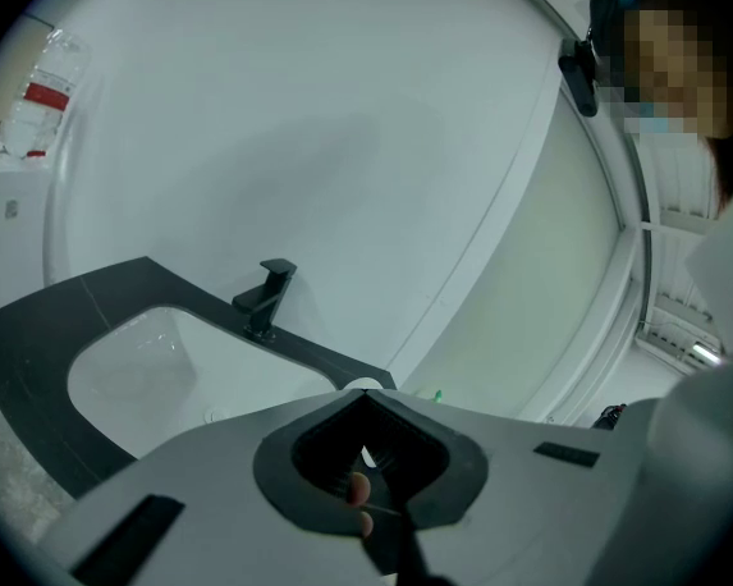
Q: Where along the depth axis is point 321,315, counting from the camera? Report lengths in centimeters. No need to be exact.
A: Roughly 48 cm.
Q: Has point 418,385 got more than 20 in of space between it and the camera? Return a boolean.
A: True
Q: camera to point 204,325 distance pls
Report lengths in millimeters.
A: Roughly 331 mm.
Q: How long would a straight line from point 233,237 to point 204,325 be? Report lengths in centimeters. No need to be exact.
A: Roughly 21 cm.
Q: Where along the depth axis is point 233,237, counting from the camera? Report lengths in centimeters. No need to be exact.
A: Roughly 38 cm.
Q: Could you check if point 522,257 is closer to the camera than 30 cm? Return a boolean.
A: False
